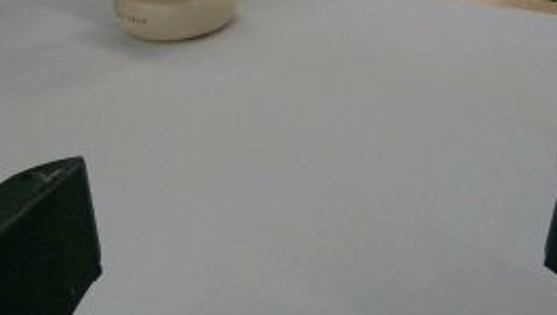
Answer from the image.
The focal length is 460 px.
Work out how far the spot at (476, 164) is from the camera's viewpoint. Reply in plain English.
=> Its depth is about 0.220 m.
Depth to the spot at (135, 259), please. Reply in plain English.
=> Close to 0.185 m.
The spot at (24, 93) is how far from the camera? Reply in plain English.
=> 0.317 m from the camera.
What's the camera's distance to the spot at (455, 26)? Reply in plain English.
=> Its depth is about 0.369 m.
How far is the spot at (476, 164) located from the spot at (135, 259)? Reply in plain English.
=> Straight line: 0.163 m.
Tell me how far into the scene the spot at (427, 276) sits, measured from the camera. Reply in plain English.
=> Roughly 0.167 m.
